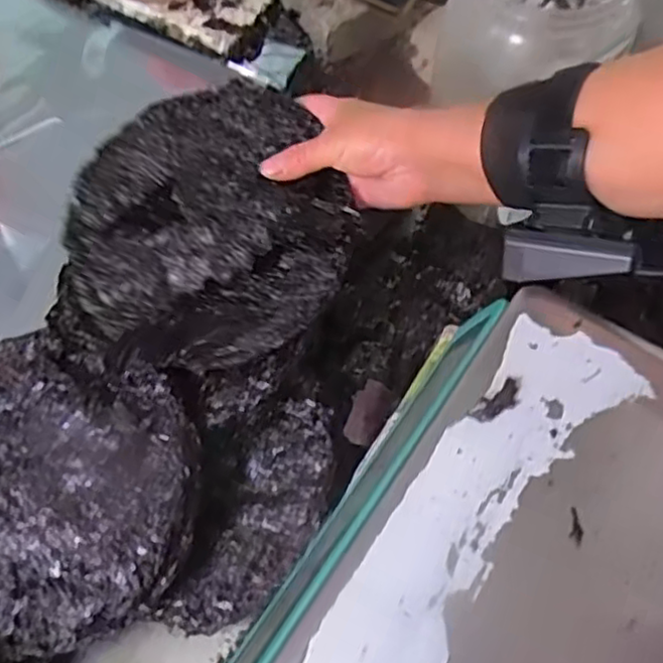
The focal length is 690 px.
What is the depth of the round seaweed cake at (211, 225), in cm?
47.0
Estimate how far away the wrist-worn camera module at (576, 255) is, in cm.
37.2
